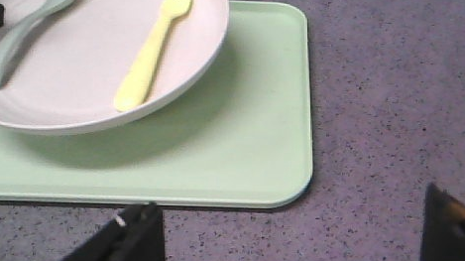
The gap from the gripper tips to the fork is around 303mm.
